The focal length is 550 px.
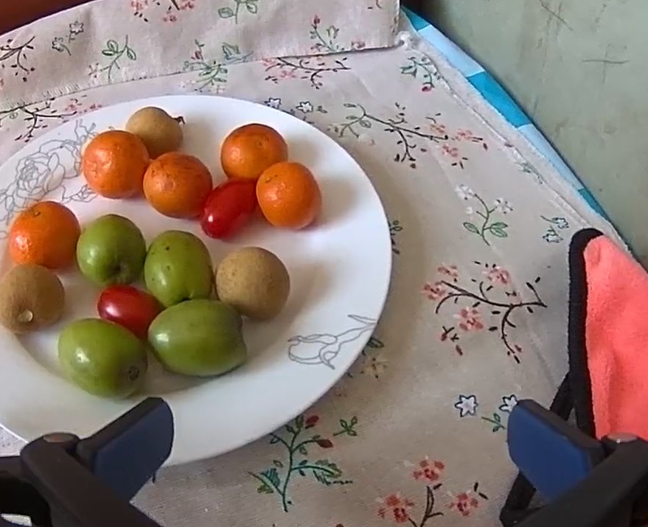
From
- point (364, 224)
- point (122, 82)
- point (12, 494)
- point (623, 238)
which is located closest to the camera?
point (12, 494)

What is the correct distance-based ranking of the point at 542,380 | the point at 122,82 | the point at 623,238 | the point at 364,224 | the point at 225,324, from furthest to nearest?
the point at 122,82 > the point at 623,238 > the point at 364,224 > the point at 542,380 > the point at 225,324

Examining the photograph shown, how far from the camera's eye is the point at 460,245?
258 millimetres

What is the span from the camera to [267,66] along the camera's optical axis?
0.344m

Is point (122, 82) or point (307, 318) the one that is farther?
point (122, 82)

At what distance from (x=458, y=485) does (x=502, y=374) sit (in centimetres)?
5.2

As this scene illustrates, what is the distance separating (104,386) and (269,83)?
0.220 metres

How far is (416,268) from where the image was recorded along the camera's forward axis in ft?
0.805

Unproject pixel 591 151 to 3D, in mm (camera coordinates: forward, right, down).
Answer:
(283, 152, -65)

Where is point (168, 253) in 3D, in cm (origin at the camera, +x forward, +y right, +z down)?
(20.5, -6.0, -0.4)

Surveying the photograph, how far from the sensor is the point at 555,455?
0.095 metres

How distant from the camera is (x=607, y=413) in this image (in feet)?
0.594

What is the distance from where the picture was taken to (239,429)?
0.180m

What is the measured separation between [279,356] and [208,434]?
0.041m

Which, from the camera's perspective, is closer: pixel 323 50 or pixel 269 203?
pixel 269 203

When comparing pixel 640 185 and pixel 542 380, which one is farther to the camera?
pixel 640 185

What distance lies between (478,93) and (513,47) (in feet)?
0.139

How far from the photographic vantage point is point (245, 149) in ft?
0.800

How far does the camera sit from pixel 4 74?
0.291 metres

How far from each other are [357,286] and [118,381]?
0.101 meters

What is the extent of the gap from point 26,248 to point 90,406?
0.075 m

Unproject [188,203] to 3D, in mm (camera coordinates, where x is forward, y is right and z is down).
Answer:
(234, -59, -26)

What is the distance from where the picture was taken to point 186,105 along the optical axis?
0.286 metres
